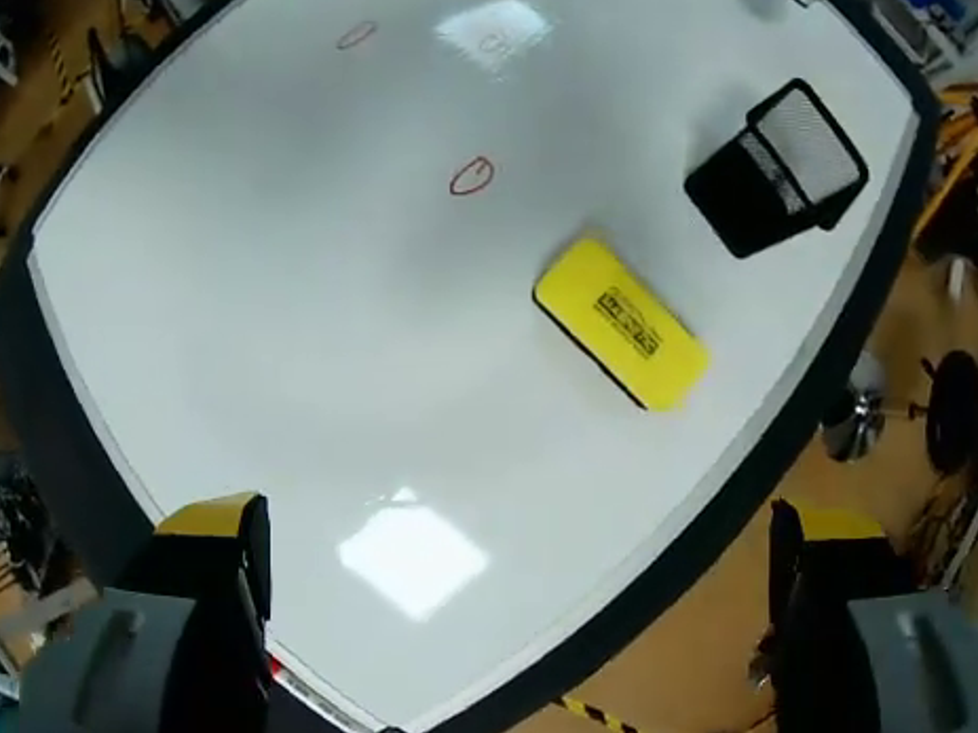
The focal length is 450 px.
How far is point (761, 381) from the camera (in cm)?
28.7
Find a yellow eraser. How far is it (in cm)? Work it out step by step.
Location: (586, 292)
Edges: (557, 260), (688, 391)
Size in the image = √((688 - 557)² + (391 - 260)²) = 185 px
Physical size ≈ 11.2 cm
Distance from the camera = focal length × physical size / size in the image = 450 × 11.2 / 185 = 27.2 cm
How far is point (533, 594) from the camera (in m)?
0.253
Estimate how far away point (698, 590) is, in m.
1.027
